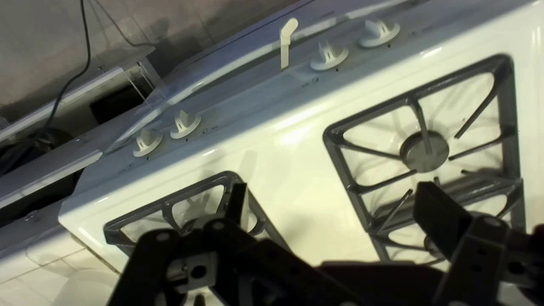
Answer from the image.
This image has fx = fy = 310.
how far is the point at x=348, y=95 from the point at x=368, y=210 in real life
(A) 11.5cm
(B) 23.2cm
Answer:
B
Range to the point at x=283, y=148?
(A) 46.3cm
(B) 76.6cm
Answer:
A
How far from the point at x=460, y=288 is the point at x=52, y=174?
(A) 85.1cm
(B) 47.0cm
(C) 154.0cm
(D) 25.9cm
Answer:
A
Compute the depth of the point at x=69, y=61 in camera coordinates.
(A) 29.6cm
(B) 61.7cm
(C) 266.8cm
(D) 128.3cm
Answer:
D
Looking at this photo, what's the depth of the point at x=460, y=288?
(A) 12.1cm
(B) 7.5cm
Answer:
B
Can you tell how far the point at x=348, y=95 is from the camera?
(A) 41.6cm
(B) 26.7cm
Answer:
A
